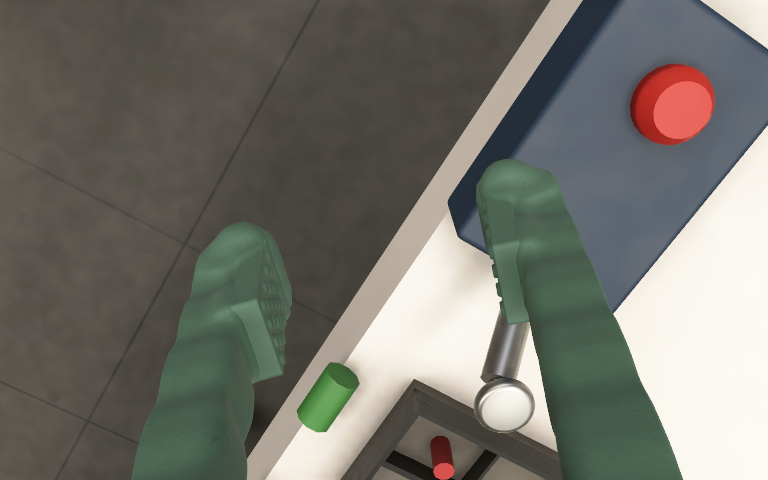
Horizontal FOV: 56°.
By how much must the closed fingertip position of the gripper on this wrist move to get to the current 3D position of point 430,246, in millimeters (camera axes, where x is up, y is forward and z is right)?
(-3, 213, 26)

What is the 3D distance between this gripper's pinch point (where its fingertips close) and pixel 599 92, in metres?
0.17

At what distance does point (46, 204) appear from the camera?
126.5cm

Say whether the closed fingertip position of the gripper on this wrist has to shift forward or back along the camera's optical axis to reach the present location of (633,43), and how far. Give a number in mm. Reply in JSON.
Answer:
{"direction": "forward", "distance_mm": 125}

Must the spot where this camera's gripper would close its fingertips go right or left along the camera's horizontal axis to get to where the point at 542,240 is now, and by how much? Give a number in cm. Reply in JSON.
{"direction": "right", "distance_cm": 3.0}

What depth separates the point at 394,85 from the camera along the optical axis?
3.929 ft

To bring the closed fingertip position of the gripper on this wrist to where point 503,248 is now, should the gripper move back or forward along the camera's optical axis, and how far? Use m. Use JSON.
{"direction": "back", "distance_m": 0.038}

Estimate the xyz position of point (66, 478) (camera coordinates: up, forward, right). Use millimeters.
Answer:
(-498, 1496, -663)

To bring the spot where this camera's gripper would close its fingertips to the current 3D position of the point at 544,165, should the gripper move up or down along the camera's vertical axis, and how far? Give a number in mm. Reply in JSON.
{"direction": "up", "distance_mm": 34}

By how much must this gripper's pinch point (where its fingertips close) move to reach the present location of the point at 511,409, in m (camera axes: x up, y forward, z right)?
(-0.071, 0.129, 0.054)

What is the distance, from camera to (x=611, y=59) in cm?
30.1

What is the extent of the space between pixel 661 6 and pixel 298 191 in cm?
100.8

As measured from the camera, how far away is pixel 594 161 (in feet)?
1.04

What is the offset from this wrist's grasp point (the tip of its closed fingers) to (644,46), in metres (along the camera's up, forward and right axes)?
(0.081, 0.125, 0.109)

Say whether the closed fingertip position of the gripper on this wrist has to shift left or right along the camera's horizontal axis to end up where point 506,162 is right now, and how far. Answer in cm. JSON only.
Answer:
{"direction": "right", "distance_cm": 2.8}

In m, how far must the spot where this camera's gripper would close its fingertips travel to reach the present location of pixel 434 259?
0.22

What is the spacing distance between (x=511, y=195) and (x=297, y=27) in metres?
1.07

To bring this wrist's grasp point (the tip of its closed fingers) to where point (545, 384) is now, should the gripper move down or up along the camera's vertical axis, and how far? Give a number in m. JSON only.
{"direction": "down", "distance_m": 0.020}

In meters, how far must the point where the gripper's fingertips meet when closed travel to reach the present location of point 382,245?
1.14

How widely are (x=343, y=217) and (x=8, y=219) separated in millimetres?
596
